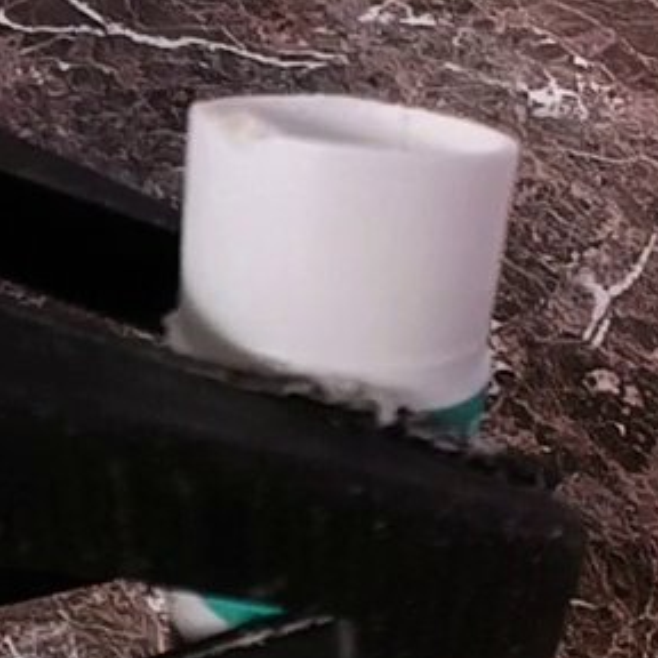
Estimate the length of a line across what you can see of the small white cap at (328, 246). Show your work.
True span ≈ 2.2 cm
Opposite edges: (184, 227), (499, 269)
Span in pixels = √((499 − 184)² + (269 − 227)²) = 318 px
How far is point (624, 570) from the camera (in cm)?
29.6
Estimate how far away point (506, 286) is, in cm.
35.1
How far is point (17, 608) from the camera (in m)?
0.339
